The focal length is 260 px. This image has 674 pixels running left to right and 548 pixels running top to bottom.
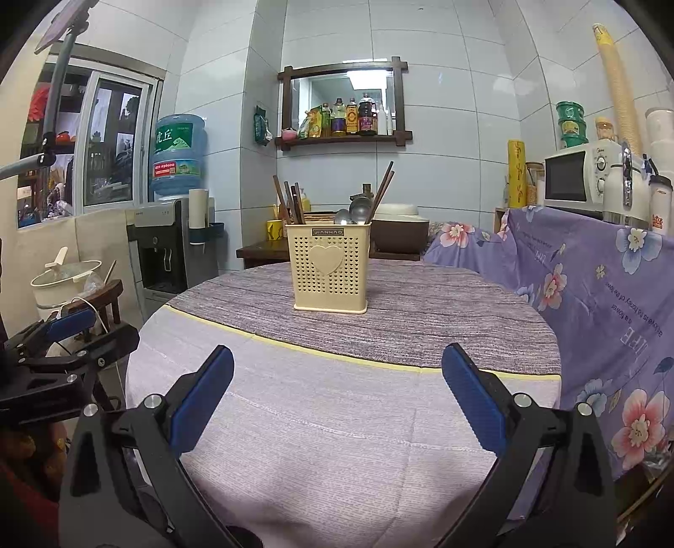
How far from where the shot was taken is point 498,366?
0.873 feet

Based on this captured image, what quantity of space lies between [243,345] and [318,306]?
162 millimetres

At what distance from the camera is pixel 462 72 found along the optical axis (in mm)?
1062

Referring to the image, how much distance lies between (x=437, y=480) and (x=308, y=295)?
1.204 ft

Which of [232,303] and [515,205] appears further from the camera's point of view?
[515,205]

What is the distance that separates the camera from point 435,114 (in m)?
1.189

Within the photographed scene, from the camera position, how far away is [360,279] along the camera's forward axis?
1.426 ft

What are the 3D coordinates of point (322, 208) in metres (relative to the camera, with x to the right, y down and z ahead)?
(-0.085, -0.361, 1.461)

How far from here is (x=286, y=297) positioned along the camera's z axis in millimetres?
533

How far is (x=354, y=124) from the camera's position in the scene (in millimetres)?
1222

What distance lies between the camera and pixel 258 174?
1.250m

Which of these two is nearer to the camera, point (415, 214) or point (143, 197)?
point (415, 214)

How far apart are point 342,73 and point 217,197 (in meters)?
1.031

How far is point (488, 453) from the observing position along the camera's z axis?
0.150 metres

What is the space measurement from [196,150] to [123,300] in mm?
791

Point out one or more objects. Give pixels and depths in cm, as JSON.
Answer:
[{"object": "cream perforated plastic utensil holder", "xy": [331, 272], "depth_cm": 43.9}]

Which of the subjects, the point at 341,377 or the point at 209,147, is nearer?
the point at 341,377

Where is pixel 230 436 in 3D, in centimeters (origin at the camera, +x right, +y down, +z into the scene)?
(-9.7, 14.9, 18.5)
